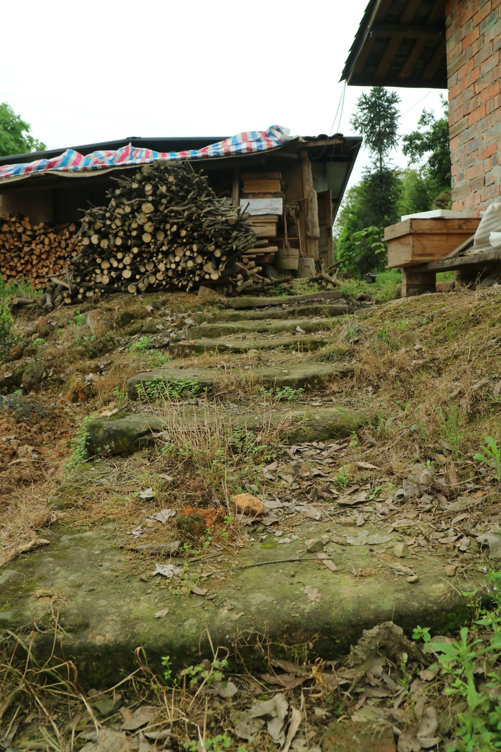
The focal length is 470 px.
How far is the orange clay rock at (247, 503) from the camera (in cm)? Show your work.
Endpoints: (230, 499), (264, 509)
Actual size ≈ 17.8 cm
Size in pixels = √((264 - 230)² + (509 - 499)²) = 35 px
Distance = focal length · actual size / size in pixels = 470 · 17.8 / 35 = 239.0 cm
